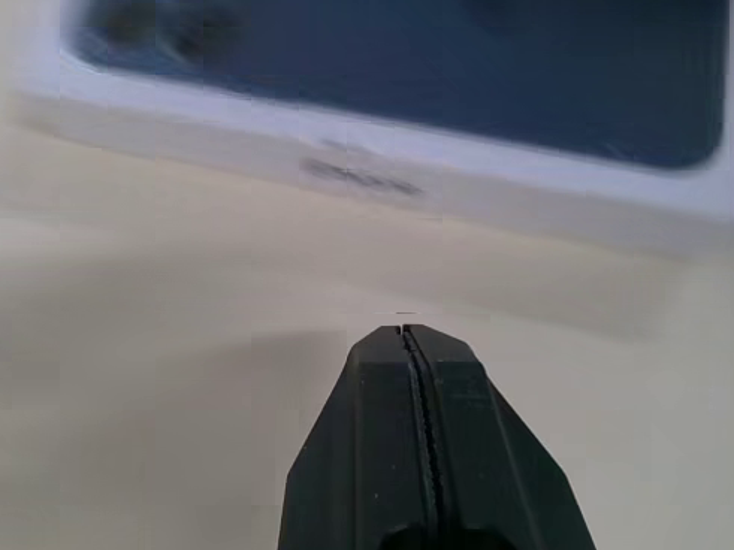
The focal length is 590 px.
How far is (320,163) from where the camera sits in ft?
0.421

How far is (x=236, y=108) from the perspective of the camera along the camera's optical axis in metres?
0.122

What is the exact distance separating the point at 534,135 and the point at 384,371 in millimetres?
70

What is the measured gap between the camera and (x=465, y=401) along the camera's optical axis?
71 millimetres

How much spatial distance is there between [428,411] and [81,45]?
0.109 meters

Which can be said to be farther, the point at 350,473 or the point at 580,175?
the point at 580,175

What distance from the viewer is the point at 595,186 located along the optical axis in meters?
0.121

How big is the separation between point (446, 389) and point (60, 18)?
11.6 centimetres

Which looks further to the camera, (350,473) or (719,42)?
(719,42)

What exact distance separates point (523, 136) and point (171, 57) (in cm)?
7.5

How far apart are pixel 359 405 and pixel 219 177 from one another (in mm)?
84

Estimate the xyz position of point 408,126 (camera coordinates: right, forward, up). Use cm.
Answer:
(0.8, 12.2, 3.1)

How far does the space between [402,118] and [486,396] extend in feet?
0.227

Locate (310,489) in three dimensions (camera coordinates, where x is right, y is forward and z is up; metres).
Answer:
(-0.006, 0.064, -0.024)

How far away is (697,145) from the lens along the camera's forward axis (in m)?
0.124

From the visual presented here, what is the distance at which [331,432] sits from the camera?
71 mm

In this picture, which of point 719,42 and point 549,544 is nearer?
point 549,544

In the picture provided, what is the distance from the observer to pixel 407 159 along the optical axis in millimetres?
122

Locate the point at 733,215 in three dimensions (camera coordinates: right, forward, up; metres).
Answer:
(0.074, 0.121, 0.012)

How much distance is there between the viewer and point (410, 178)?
127 mm

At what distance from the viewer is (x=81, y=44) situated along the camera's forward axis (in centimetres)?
12.4
